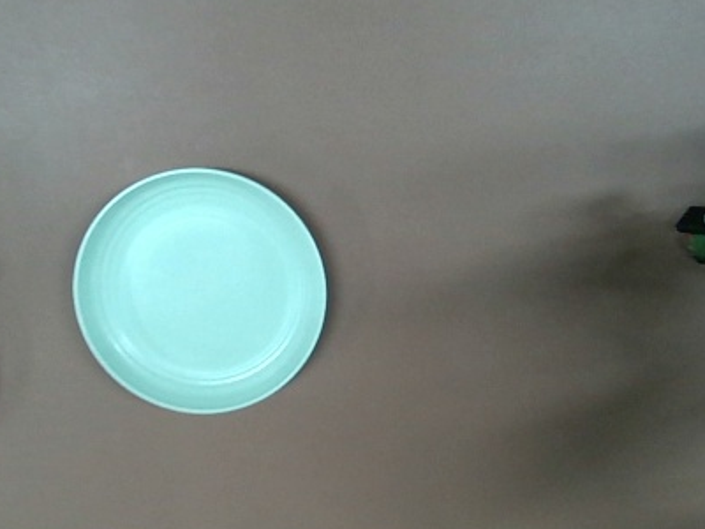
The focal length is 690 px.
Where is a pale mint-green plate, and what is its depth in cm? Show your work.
Pixel: (200, 279)
Edges: (74, 290), (325, 290)
Size in the image = 325 - 74 = 251 px
Physical size ≈ 19.7 cm
Depth = focal length × physical size / size in the image = 690 × 19.7 / 251 = 54.2 cm
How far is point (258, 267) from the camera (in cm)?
55.0
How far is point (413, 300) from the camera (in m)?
0.57
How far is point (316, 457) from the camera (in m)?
0.61
